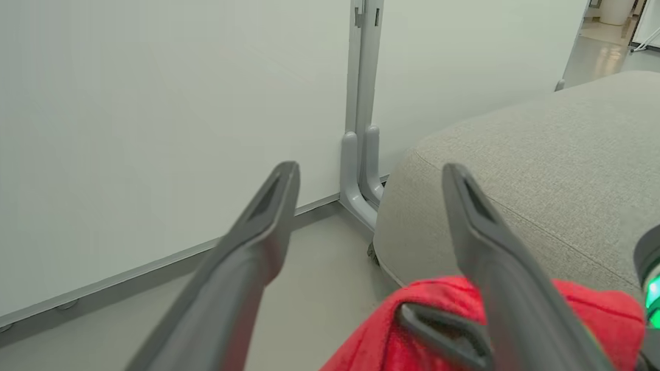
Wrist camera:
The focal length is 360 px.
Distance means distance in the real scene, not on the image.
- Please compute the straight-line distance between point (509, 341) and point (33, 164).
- 24.2 inches
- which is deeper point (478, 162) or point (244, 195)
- Point (244, 195)
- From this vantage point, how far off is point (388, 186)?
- 23.4 inches
